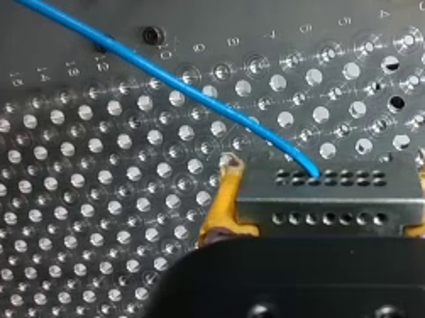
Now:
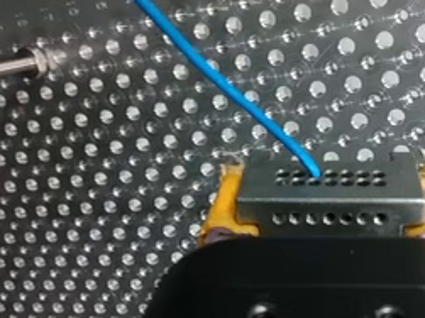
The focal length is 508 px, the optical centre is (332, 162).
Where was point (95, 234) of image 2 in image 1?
[16, 299]
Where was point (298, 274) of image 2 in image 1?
on the gripper
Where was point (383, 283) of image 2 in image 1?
on the gripper
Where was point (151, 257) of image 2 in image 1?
out of view
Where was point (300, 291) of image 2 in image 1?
on the gripper
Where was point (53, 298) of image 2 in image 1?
out of view
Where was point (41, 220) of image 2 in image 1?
out of view
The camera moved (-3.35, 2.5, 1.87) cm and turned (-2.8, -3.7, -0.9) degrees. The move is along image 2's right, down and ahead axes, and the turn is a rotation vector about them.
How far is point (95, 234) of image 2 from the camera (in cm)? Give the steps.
In image 1: (16, 299)
Lens distortion: small
Without the rotation = (16, 299) rotated by (2.8, 3.7, 0.9) degrees = (61, 264)
Shift in x = 61 - 95 = -34 px
Pixels from centre = 61 - 332 = -271 px
Depth = (focal length × move right - pixels from centre × move ahead) / shift = (508 × (-3.35) - (-271) × 1.87) / (-34) = (-1701.8 - (-506.77)) / (-34) = -1195.03 / (-34) = 35.1 cm
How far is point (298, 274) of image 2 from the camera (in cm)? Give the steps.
In image 1: it moves with the camera, so can't triangulate
Estimated depth ≈ 8.1 cm
